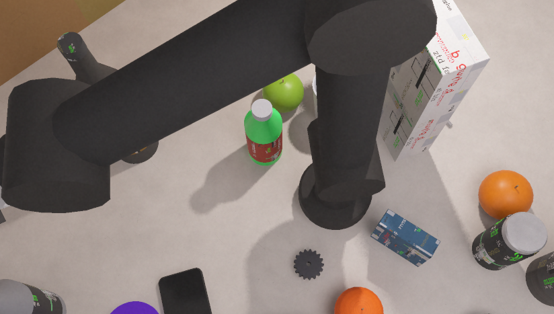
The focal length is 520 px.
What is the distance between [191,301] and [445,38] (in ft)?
1.696

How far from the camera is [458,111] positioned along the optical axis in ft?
2.971

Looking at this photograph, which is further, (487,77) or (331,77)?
(487,77)

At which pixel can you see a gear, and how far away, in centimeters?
(310, 259), 80.0 centimeters

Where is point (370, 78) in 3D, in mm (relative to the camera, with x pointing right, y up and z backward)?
(78, 66, -433)

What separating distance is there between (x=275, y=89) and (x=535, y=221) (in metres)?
0.433

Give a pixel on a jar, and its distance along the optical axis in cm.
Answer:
(509, 241), 68.9 cm

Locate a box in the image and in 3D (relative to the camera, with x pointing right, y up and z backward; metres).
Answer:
[405, 239], at (0.184, -0.118, -0.742)

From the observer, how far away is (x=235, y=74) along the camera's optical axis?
38.3 centimetres

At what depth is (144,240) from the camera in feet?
2.712

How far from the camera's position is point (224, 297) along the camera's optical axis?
792mm

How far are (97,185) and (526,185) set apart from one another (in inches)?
24.78

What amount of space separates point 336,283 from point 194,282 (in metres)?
0.218

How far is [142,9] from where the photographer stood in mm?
994

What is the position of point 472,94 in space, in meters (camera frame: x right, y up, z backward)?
(0.347, 0.111, -0.918)

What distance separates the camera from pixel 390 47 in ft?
1.196

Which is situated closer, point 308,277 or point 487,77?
point 308,277

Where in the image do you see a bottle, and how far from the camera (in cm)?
(263,133), 76.3 cm

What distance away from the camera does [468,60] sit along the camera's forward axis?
615 millimetres

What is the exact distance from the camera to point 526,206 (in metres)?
0.778

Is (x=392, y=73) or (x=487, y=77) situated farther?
(x=487, y=77)
